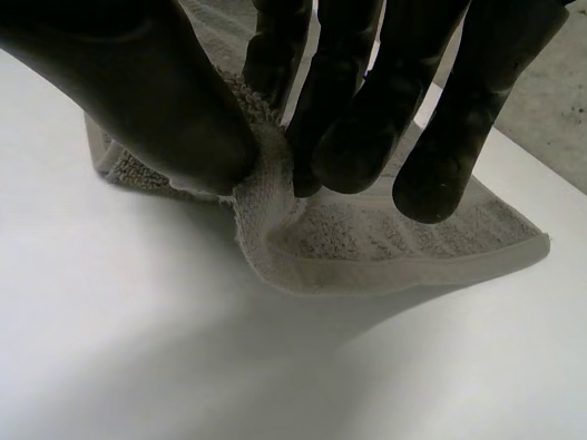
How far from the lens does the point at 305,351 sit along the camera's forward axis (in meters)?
0.194

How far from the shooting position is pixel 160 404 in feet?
0.505

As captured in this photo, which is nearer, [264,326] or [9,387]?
[9,387]

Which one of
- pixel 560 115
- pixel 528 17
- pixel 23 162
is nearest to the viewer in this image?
pixel 528 17

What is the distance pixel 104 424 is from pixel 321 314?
107 millimetres

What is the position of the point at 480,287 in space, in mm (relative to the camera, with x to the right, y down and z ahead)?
(123, 45, 287)

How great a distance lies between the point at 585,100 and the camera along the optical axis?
554mm

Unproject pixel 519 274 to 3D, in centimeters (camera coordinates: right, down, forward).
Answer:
(16.8, 4.1, 32.4)

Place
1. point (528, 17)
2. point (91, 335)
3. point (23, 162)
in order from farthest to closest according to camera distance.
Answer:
1. point (23, 162)
2. point (91, 335)
3. point (528, 17)

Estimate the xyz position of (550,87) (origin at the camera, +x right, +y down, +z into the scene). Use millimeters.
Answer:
(338, -174, 578)

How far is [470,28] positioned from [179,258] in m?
0.151

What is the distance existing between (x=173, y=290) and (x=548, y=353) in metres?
0.223

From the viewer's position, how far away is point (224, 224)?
0.227 metres

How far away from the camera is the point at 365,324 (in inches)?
8.73

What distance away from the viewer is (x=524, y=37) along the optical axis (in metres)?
0.100

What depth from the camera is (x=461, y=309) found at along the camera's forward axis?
10.28 inches

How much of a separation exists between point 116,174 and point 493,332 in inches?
8.99

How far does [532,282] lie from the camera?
0.324 m

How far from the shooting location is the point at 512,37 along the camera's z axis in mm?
101

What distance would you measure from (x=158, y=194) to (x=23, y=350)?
0.322 ft

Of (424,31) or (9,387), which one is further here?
(9,387)

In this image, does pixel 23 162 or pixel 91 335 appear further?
pixel 23 162
